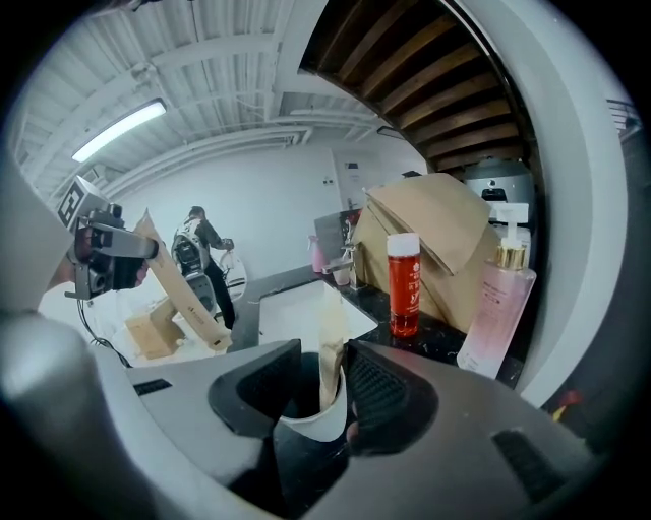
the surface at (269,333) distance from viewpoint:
0.41 meters
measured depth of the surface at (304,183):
2.43 meters
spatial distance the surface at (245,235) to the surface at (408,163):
3.91 meters
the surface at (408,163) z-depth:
3.06 meters
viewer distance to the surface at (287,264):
2.60 meters
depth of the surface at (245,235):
2.26 meters
